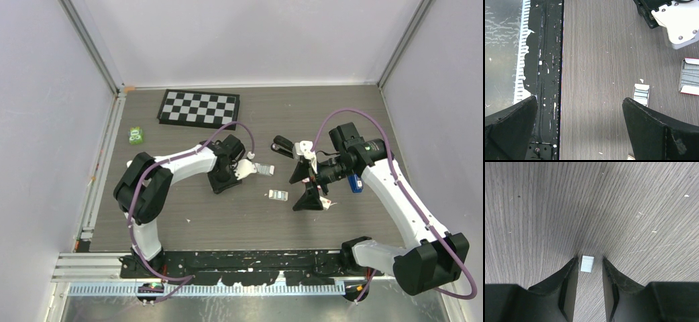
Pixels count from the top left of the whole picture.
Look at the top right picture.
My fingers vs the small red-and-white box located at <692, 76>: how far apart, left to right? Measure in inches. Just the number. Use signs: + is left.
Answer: -9.0
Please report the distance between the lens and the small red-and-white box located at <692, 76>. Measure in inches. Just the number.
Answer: 11.6
